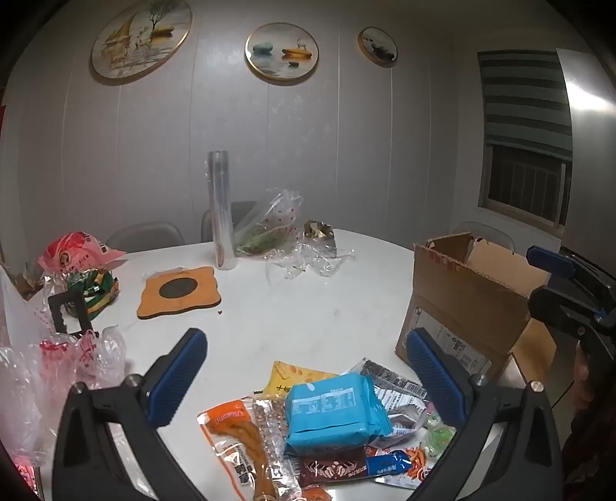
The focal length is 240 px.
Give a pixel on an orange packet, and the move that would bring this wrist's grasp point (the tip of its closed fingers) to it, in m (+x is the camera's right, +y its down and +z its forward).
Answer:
(235, 431), offset (-0.078, 0.153, 0.068)

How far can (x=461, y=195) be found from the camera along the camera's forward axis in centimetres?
168.0

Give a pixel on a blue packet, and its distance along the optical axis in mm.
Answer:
(333,415), 162 mm

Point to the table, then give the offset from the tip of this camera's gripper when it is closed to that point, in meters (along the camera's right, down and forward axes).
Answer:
[308,300], offset (0.003, 0.046, 0.340)

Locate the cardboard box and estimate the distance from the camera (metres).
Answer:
(465, 304), 0.202 metres

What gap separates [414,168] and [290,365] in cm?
164.7

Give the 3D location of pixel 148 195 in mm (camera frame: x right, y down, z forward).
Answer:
(-794, -324, 951)

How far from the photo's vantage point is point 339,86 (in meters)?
1.08

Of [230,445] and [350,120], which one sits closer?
[230,445]

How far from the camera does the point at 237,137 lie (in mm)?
1025

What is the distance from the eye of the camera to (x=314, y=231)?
681 millimetres

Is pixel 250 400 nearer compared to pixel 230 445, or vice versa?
pixel 230 445

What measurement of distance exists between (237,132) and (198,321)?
98.5 cm

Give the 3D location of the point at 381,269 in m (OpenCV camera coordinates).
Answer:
(0.198, 0.026, 0.604)

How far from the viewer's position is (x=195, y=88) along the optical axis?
83.0 centimetres

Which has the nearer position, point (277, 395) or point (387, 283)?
point (277, 395)

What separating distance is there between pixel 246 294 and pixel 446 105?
203.0 centimetres

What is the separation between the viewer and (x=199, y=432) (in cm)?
19.7

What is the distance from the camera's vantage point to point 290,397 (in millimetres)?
197

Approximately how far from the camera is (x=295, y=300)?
18.51 inches

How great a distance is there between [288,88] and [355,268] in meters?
1.02
